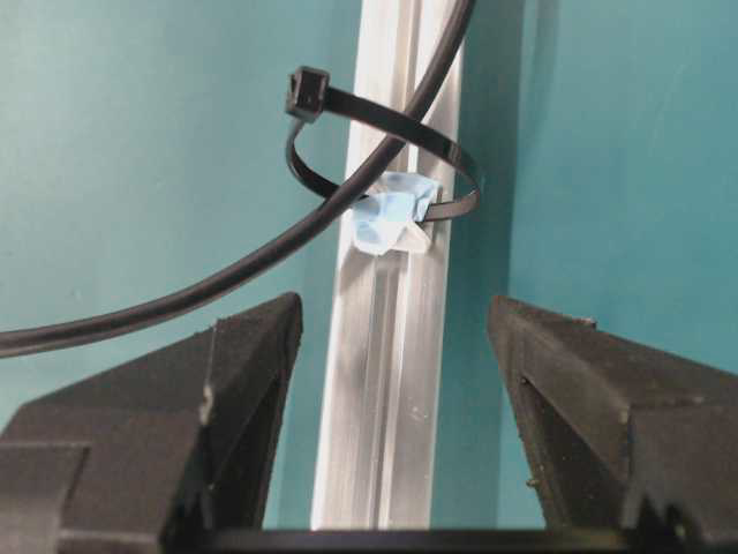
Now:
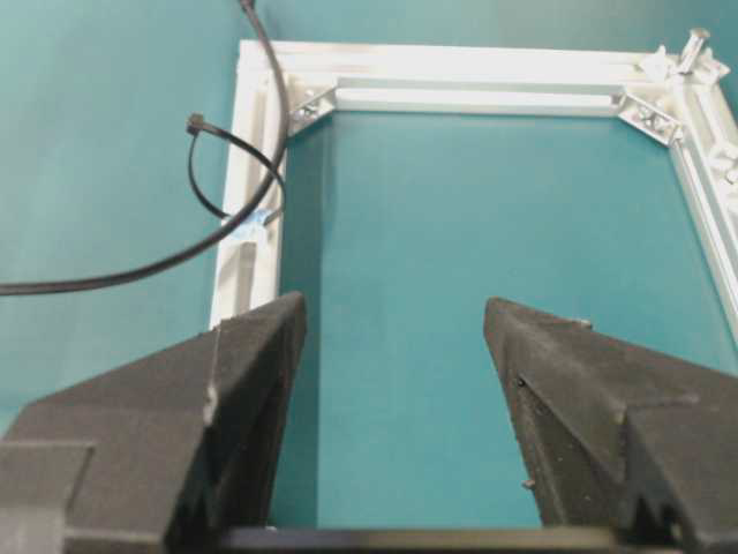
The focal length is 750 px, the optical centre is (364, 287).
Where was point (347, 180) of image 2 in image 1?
[569, 71]
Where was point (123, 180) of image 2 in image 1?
[160, 51]
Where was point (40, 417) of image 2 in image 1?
on the gripper
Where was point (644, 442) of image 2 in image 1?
on the gripper
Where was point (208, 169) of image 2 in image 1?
[311, 33]
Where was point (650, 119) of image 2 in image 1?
out of view
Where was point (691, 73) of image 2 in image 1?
out of view
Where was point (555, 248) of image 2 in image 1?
out of view
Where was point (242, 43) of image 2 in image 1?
out of view
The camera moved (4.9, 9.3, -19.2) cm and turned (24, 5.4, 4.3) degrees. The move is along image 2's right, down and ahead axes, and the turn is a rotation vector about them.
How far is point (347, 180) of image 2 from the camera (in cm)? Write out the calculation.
Same point in image 1: (569, 71)
Lens distortion: small
Without the rotation = (569, 71) rotated by (-24, -5.4, -4.3) degrees = (484, 381)
Shift in y = 381 - 180 = 201 px
Pixels from centre = 381 - 287 = 94 px
Depth = (focal length * move down - pixels from centre * move ahead) / shift = (750 * 9.3 - 94 * (-19.2)) / 201 = (6975 - (-1804.8)) / 201 = 8779.8 / 201 = 43.7 cm
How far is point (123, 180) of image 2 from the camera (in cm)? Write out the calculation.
Same point in image 1: (160, 51)
Lens distortion: small
Without the rotation = (160, 51) rotated by (-24, -5.4, -4.3) degrees = (85, 389)
Shift in y = 389 - 180 = 209 px
Pixels from centre = 389 - 287 = 102 px
Depth = (focal length * move down - pixels from centre * move ahead) / shift = (750 * 9.3 - 102 * (-19.2)) / 209 = (6975 - (-1958.4)) / 209 = 8933.4 / 209 = 42.7 cm
